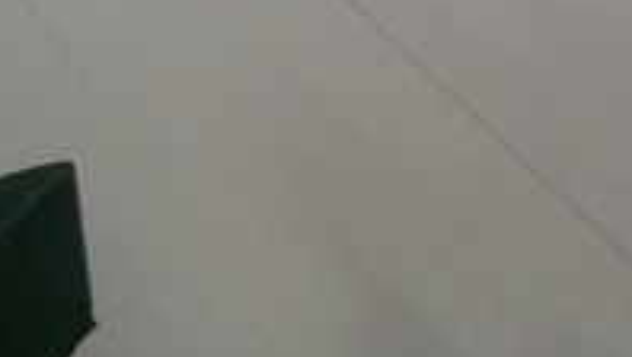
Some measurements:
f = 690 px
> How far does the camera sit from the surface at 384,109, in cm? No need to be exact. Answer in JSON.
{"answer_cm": 22}
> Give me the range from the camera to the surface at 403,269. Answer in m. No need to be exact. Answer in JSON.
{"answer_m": 0.20}
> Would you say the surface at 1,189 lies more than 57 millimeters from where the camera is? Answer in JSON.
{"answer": true}
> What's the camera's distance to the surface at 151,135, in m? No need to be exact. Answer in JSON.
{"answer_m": 0.23}
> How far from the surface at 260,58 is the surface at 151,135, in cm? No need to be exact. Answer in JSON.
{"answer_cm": 5}
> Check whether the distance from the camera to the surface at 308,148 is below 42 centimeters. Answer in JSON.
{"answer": true}
